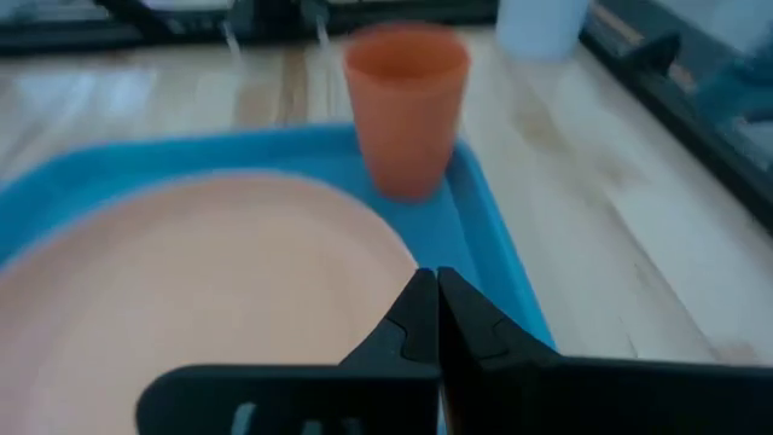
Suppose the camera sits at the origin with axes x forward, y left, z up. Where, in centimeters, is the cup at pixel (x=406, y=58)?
(26.2, -1.1, 10.9)
